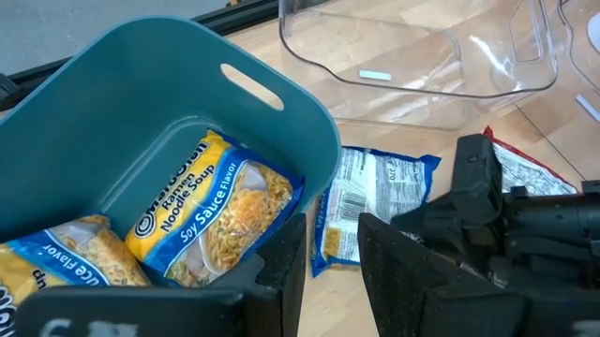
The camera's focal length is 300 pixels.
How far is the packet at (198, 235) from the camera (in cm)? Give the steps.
True size ≈ 13.3 cm
Edge pixels: (166, 278), (259, 158)
Size in pixels = √((259 - 166)² + (278 - 158)²) = 152 px
Depth = focal length × true size / size in pixels = 300 × 13.3 / 152 = 26.2 cm
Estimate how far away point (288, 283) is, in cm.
6.4
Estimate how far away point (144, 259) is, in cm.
26.2
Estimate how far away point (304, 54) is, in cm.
37.5
